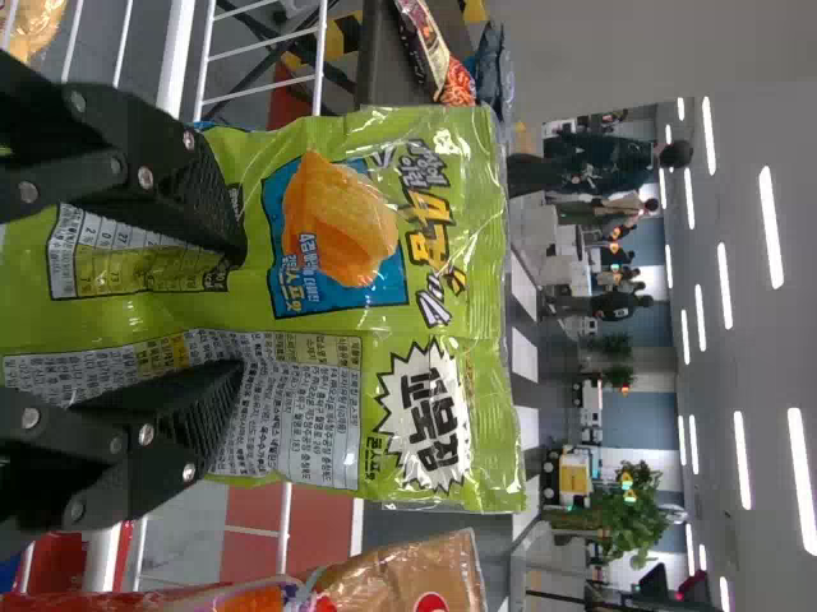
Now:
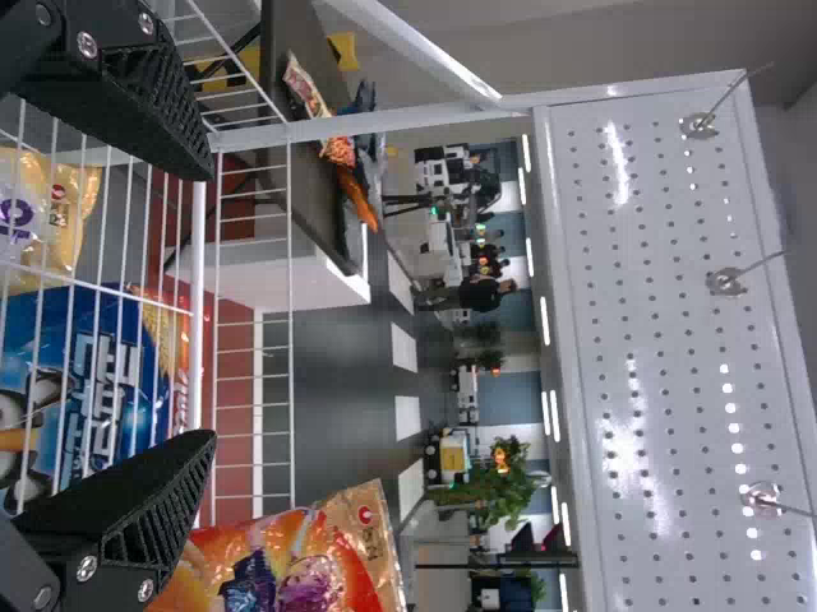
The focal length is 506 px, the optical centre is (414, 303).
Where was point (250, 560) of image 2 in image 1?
out of view
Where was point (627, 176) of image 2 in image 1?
out of view
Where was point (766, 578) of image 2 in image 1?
out of view
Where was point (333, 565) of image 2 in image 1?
out of view
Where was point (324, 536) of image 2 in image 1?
out of view
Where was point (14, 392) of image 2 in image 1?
out of view
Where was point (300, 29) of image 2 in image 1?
out of view
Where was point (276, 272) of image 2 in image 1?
hidden
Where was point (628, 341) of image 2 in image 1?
out of view
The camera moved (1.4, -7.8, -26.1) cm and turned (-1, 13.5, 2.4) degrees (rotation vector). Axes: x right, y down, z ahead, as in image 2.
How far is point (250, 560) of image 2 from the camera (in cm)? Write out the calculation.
Same point in image 1: out of view, so can't triangulate
Depth ~ 38.5 cm
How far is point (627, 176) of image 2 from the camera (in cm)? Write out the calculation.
Same point in image 1: out of view, so can't triangulate
Depth ~ 44.8 cm
